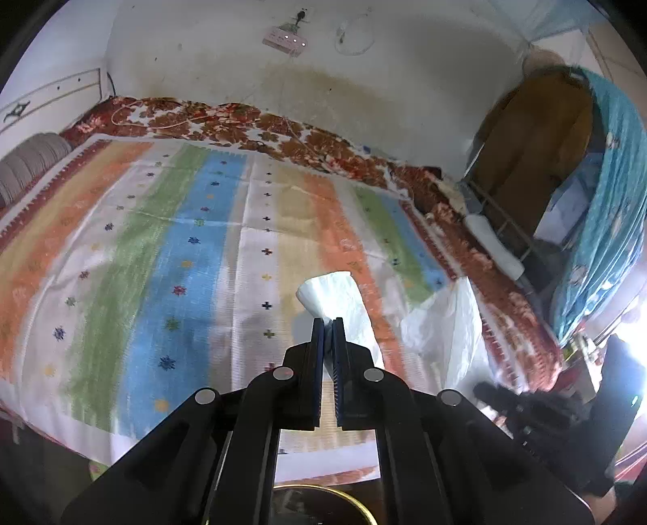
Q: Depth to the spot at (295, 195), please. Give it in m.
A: About 0.660m from the camera.
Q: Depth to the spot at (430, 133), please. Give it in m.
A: About 1.100m from the camera.
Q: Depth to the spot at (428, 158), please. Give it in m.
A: About 1.203m from the camera.
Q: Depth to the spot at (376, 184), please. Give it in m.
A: About 1.001m from the camera.
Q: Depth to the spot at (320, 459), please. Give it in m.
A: About 0.239m from the camera.
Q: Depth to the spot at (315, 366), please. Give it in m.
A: About 0.084m from the camera.
